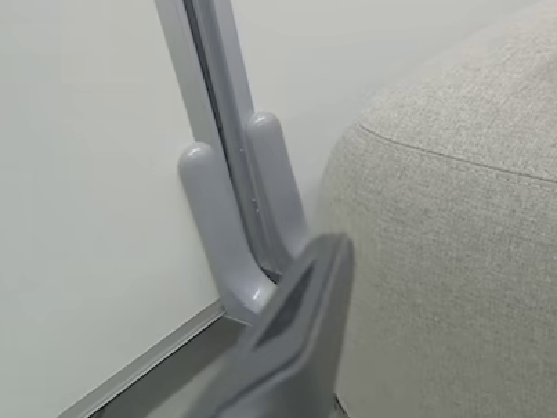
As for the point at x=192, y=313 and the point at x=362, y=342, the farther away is the point at x=192, y=313.
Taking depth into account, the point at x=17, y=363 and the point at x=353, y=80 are forty-three centimetres apart.
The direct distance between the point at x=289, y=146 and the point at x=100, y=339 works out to twenty-six centimetres.
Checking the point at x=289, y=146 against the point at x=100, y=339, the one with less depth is the point at x=100, y=339.
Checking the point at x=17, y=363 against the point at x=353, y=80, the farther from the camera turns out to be the point at x=353, y=80.
